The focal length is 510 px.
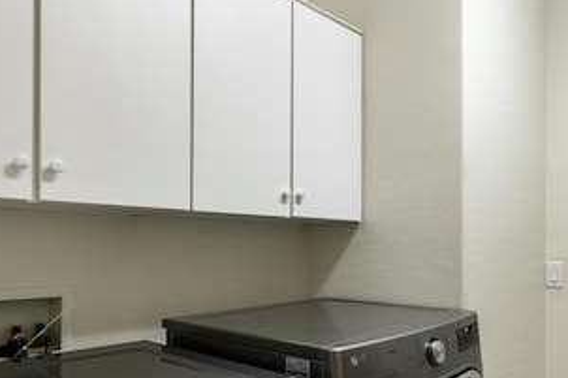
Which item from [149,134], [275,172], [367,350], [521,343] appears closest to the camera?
[367,350]

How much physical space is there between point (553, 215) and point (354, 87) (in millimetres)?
1102

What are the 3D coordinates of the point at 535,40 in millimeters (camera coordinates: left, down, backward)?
(-1112, -654, -2143)

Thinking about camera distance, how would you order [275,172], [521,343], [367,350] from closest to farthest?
[367,350]
[275,172]
[521,343]

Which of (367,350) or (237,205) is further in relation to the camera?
(237,205)

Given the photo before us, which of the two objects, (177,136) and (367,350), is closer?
(367,350)

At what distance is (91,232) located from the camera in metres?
1.60

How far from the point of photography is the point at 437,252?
1.67 meters

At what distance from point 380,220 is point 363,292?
0.93ft

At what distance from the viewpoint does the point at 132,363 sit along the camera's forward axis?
1293 millimetres

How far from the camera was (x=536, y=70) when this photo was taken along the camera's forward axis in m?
2.15

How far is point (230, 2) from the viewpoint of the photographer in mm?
1541

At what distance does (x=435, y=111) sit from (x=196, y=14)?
821mm

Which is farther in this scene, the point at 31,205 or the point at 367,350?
the point at 31,205

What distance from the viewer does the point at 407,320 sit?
1.43m

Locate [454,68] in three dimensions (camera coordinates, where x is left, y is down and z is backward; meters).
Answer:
(-0.59, -0.41, -1.71)

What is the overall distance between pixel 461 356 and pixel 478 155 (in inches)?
28.3

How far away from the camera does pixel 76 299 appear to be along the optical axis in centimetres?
155

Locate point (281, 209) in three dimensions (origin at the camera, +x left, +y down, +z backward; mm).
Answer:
(-4, 71, -1618)

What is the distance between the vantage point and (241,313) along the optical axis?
5.55 feet

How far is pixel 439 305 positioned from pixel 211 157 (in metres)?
0.89

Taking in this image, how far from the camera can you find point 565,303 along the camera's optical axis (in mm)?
2056

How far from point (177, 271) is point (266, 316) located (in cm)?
35
